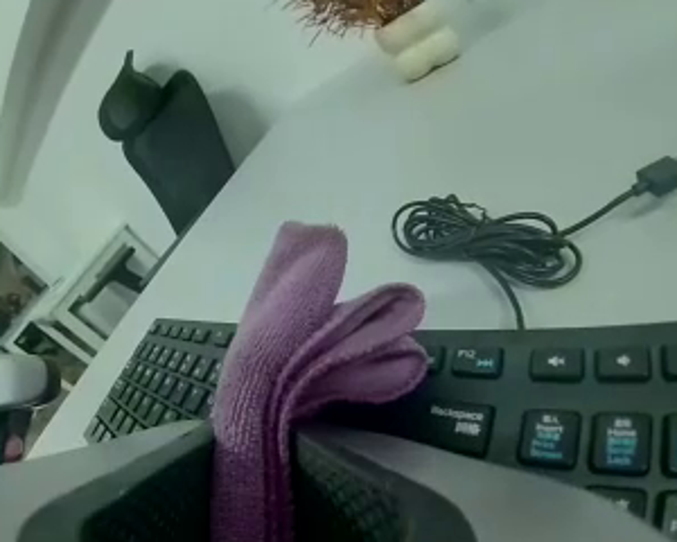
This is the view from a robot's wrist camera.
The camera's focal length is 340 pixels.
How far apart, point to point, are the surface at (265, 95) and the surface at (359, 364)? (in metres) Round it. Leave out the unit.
0.92
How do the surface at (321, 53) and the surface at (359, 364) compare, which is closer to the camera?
surface at (359, 364)
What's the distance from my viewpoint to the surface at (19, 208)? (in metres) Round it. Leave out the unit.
1.68
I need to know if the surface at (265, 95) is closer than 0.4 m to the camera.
no
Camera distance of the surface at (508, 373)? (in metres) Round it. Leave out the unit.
0.10
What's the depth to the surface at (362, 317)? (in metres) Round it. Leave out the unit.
0.11
